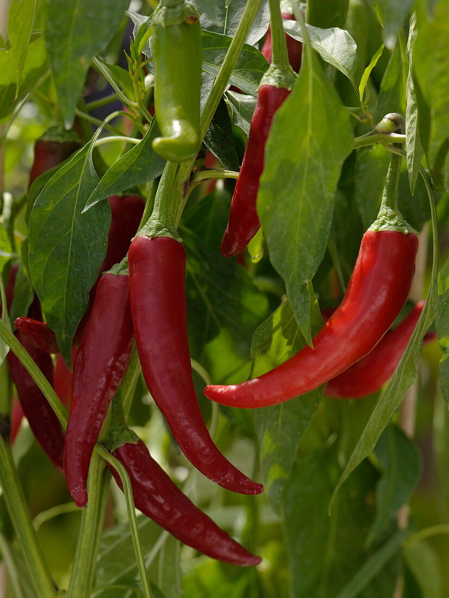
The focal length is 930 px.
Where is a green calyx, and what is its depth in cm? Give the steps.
Position in the image: (391, 202)
Opposite edges: (391, 229), (393, 131)
Apparent span = sqrt((393 - 391)^2 + (229 - 131)^2) = 98 px
Actual span: about 3.9 cm
Depth = focal length * actual span / apparent span = 930 * 3.9 / 98 = 37.0 cm
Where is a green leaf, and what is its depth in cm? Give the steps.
Position in the image: (303, 180)
Opposite edges: (307, 341), (315, 56)
Apparent span = sqrt((315 - 307)^2 + (341 - 56)^2) = 285 px
Actual span: about 9.1 cm
Depth = focal length * actual span / apparent span = 930 * 9.1 / 285 = 29.7 cm
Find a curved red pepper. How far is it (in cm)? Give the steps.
Position in the image: (173, 354)
Opposite edges: (138, 237), (219, 485)
Apparent span = sqrt((219 - 138)^2 + (485 - 237)^2) = 261 px
Actual span: about 9.4 cm
Depth = focal length * actual span / apparent span = 930 * 9.4 / 261 = 33.5 cm
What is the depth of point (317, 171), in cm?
30.1
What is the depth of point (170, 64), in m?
0.309
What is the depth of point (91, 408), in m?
0.354
